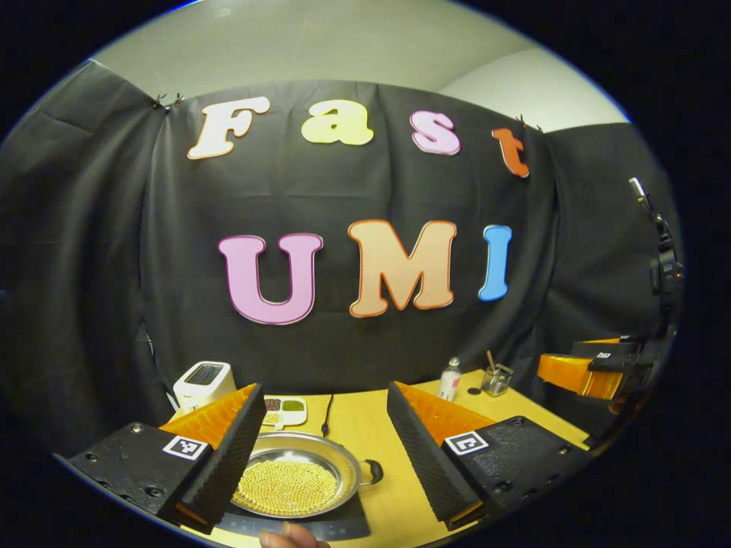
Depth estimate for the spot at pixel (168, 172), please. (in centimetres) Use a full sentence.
The spot at pixel (168, 172) lies at roughly 54.3 cm from the camera.

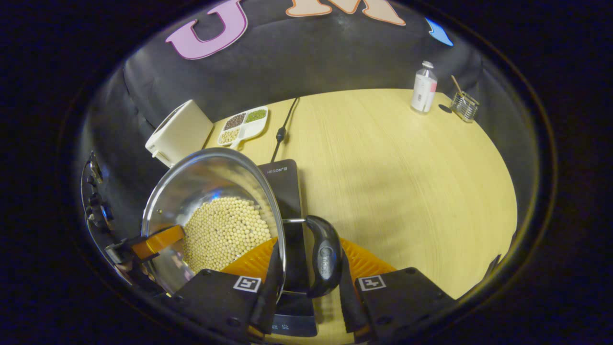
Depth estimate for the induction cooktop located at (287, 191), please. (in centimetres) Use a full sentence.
The induction cooktop located at (287, 191) lies at roughly 21.4 cm from the camera.

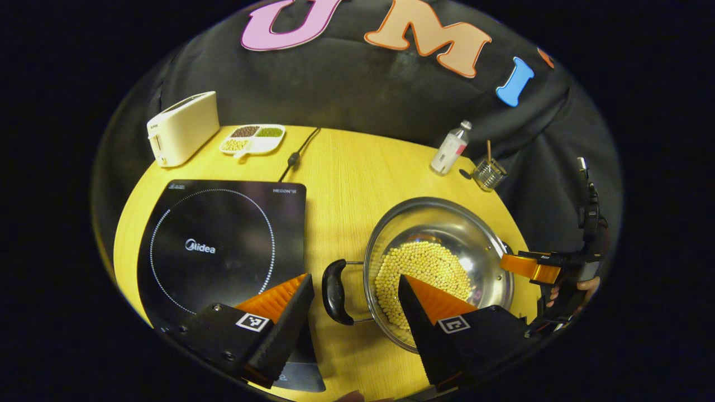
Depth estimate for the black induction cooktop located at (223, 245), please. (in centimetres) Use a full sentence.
The black induction cooktop located at (223, 245) lies at roughly 16.2 cm from the camera.

